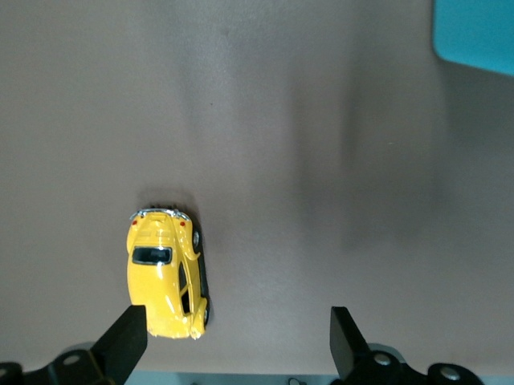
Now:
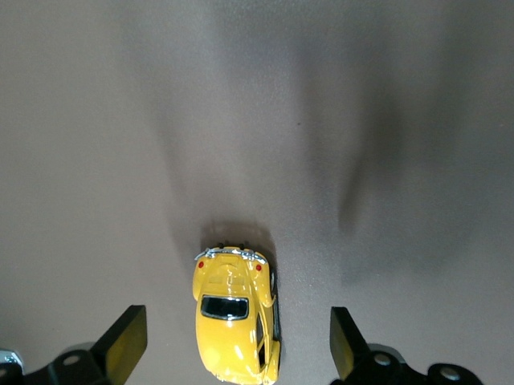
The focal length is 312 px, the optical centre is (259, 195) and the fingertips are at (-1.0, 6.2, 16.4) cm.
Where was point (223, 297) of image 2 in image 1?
[151, 247]
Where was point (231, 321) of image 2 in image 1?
[157, 265]
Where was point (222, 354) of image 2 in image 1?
[149, 294]
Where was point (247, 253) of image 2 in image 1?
[174, 212]
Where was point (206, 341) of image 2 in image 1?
[135, 284]
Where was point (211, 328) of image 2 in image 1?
[140, 273]
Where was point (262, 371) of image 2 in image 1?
[186, 317]
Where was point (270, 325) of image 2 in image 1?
[194, 277]
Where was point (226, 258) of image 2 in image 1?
[155, 216]
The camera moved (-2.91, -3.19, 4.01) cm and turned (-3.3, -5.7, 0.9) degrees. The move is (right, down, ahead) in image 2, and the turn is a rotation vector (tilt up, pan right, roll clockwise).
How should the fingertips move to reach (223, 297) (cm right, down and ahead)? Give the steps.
Same point in image 1: (151, 247)
Lens distortion: small
Without the rotation = (151, 247) rotated by (3.3, 5.7, -0.9) degrees = (186, 229)
Parallax in y = 229 - 297 = -68 px
Pixels from centre = 229 - 195 = 34 px
Depth = (focal length · move down - pixels from centre · move ahead) / parallax = (312 · (-3.19) - 34 · 4.01) / (-68) = (-995.28 - 136.34) / (-68) = -1131.62 / (-68) = 16.6 cm
Right of the camera = (x - centre x) · depth / focal length = (223 - 259) · 16.6 / 312 = -1.9 cm
Down from the camera = (y - centre y) · depth / focal length = (297 - 195) · 16.6 / 312 = 5.4 cm
Offset = (right, down, depth) - fingertips = (-1.9, 5.4, 16.6) - (-1.0, 6.2, 16.4) = (-0.9, -0.8, 0.2) cm
Between the fingers? yes
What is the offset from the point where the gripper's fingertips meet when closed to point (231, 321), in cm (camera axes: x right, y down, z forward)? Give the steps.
Same point in image 1: (157, 265)
Lens distortion: small
Without the rotation = (157, 265) rotated by (3.3, 5.7, -0.9) degrees = (192, 246)
Parallax in y = 246 - 321 = -75 px
Pixels from centre = 246 - 195 = 51 px
Depth = (focal length · move down - pixels from centre · move ahead) / parallax = (312 · (-3.19) - 51 · 4.01) / (-75) = (-995.28 - 204.51) / (-75) = -1199.79 / (-75) = 16.0 cm
Right of the camera = (x - centre x) · depth / focal length = (231 - 259) · 16.0 / 312 = -1.4 cm
Down from the camera = (y - centre y) · depth / focal length = (321 - 195) · 16.0 / 312 = 6.5 cm
Offset = (right, down, depth) - fingertips = (-1.4, 6.5, 16.0) - (-1.0, 6.2, 16.4) = (-0.4, 0.3, -0.4) cm
Between the fingers? yes
